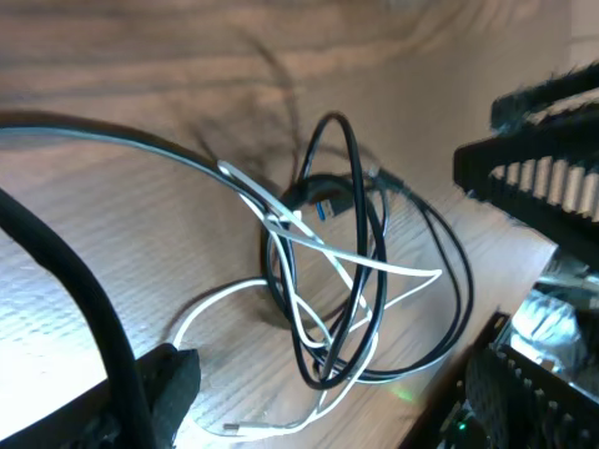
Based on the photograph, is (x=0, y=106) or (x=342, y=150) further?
(x=342, y=150)

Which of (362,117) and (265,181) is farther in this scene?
(362,117)

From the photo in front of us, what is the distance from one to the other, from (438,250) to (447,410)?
0.637 feet

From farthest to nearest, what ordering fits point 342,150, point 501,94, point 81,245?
point 501,94 > point 342,150 > point 81,245

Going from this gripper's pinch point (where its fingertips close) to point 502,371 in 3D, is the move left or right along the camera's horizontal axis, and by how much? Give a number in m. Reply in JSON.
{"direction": "right", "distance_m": 0.036}

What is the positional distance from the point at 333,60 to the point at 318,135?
54 mm

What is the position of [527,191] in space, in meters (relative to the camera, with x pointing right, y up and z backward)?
(0.081, 0.012, -0.137)

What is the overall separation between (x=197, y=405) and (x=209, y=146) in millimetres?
146

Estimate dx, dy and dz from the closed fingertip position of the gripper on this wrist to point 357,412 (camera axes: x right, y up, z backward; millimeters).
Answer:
(44, -132, -258)

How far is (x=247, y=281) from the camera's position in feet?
0.812

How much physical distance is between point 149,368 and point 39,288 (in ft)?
0.391

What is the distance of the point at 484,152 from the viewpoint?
0.138 meters

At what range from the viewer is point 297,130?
10.21 inches

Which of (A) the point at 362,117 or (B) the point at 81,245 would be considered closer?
(B) the point at 81,245

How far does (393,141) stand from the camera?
1.093ft

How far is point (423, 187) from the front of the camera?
37.9cm

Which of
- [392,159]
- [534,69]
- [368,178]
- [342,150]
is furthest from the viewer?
[534,69]

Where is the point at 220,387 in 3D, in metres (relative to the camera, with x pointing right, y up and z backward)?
(-0.047, -0.097, -0.246)

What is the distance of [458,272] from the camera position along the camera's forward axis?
46.2cm

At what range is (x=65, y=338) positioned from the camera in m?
0.184

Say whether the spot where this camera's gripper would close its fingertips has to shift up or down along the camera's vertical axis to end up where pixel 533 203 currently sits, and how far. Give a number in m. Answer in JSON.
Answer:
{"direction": "up", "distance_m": 0.041}

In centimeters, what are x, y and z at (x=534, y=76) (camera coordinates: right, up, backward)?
(33.8, 21.3, -55.1)

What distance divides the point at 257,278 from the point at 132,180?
94mm

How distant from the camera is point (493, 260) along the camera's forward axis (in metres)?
0.538

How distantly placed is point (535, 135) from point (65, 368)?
0.688 ft

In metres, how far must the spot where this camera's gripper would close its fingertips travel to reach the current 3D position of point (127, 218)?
0.138

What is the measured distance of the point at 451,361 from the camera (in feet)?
1.587
